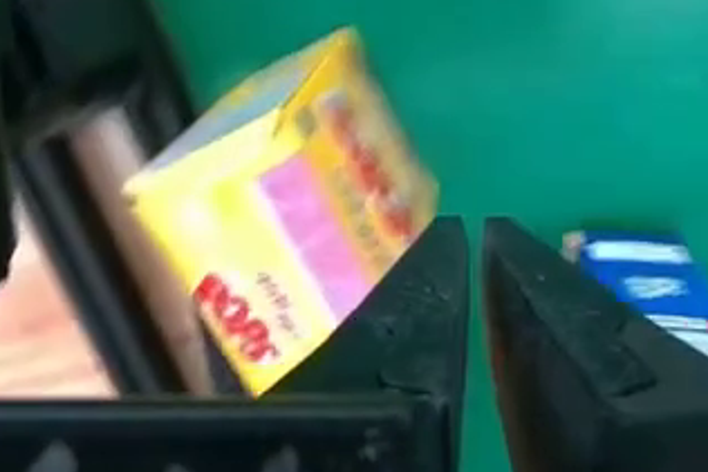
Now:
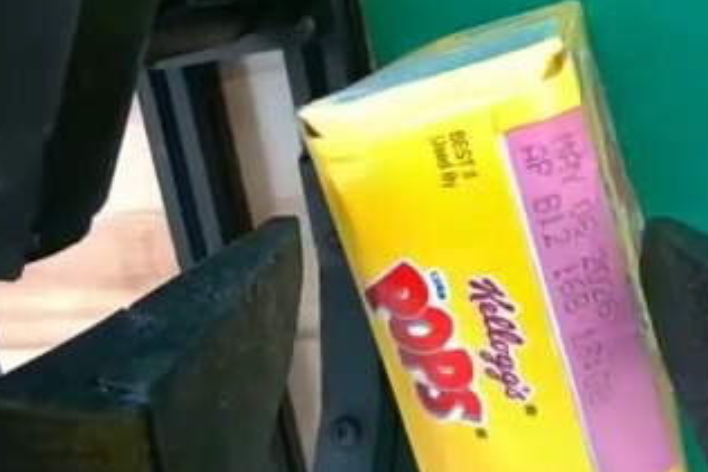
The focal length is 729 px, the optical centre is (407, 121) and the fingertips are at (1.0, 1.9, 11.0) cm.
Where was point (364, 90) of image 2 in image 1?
[169, 157]
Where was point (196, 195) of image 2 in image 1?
[72, 243]
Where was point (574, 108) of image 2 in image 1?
[302, 148]
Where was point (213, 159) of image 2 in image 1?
[80, 211]
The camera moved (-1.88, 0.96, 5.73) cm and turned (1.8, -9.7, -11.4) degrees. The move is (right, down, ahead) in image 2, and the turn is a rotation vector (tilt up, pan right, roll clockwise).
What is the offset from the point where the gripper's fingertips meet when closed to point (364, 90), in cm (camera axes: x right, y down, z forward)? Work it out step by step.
Same point in image 1: (169, 157)
Lens distortion: small
With the camera's turn undone = (169, 157) rotated by (-1.8, 9.7, 11.4) degrees = (294, 144)
Disparity in x = 294 - 364 = -70 px
Pixels from centre = 294 - 407 = -113 px
Depth = (focal length * move right - pixels from centre * move ahead) / disparity = (729 * (-1.88) - (-113) * 5.73) / (-70) = (-1370.52 - (-647.49)) / (-70) = -723.03 / (-70) = 10.3 cm
Right of the camera = (x - centre x) * depth / focal length = (364 - 407) * 10.3 / 729 = -0.6 cm
Down from the camera = (y - centre y) * depth / focal length = (90 - 121) * 10.3 / 729 = -0.4 cm
Offset = (right, down, depth) - fingertips = (-0.6, -0.4, 10.3) - (1.0, 1.9, 11.0) = (-1.6, -2.3, -0.7) cm
Would the fingertips close on that exact spot? no
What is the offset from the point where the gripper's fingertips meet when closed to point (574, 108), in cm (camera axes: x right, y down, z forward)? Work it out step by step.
Same point in image 1: (302, 148)
Lens distortion: small
With the camera's turn undone = (302, 148) rotated by (-1.8, 9.7, 11.4) degrees = (420, 162)
Disparity in x = 420 - 574 = -154 px
Pixels from centre = 420 - 407 = 13 px
Depth = (focal length * move right - pixels from centre * move ahead) / disparity = (729 * (-1.88) - 13 * 5.73) / (-154) = (-1370.52 - 74.49) / (-154) = -1445.01 / (-154) = 9.4 cm
Right of the camera = (x - centre x) * depth / focal length = (574 - 407) * 9.4 / 729 = 2.2 cm
Down from the camera = (y - centre y) * depth / focal length = (108 - 121) * 9.4 / 729 = -0.2 cm
Offset = (right, down, depth) - fingertips = (2.2, -0.2, 9.4) - (1.0, 1.9, 11.0) = (1.2, -2.1, -1.6) cm
Would the fingertips close on that exact spot? no
